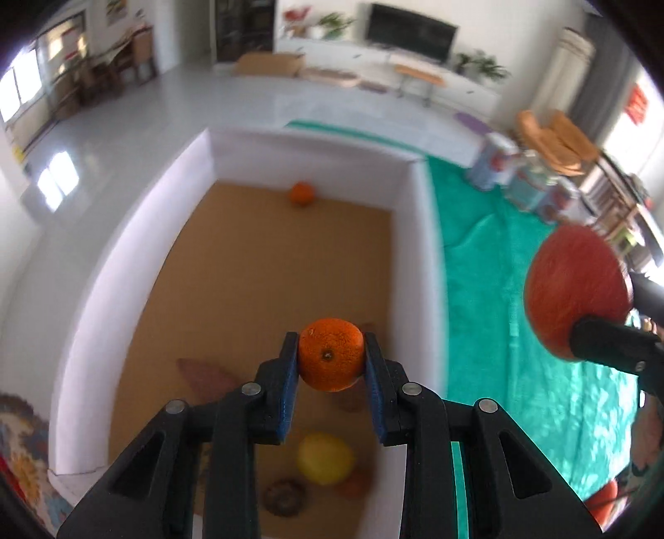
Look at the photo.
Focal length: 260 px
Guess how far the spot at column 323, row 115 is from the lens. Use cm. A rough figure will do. Roughly 148 cm.
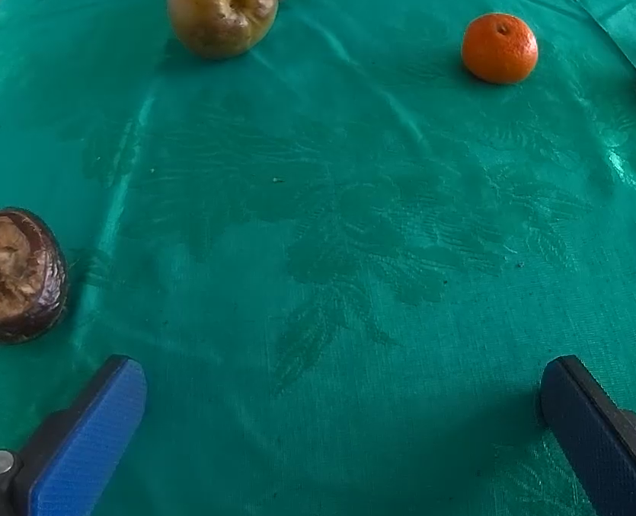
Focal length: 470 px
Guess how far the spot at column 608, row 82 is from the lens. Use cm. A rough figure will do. Roughly 18 cm.
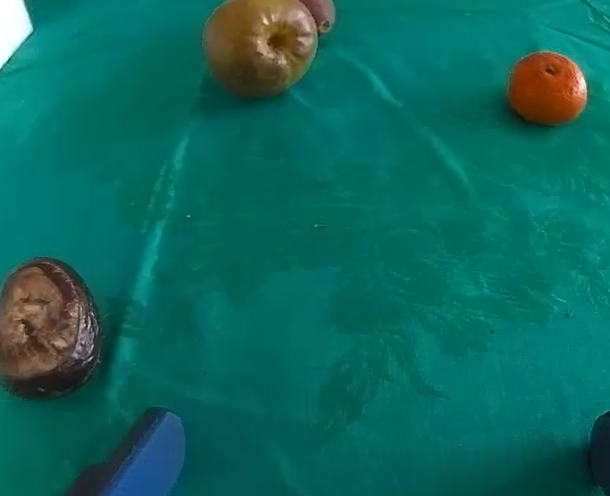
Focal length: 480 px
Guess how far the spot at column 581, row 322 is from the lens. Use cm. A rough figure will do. Roughly 12 cm.
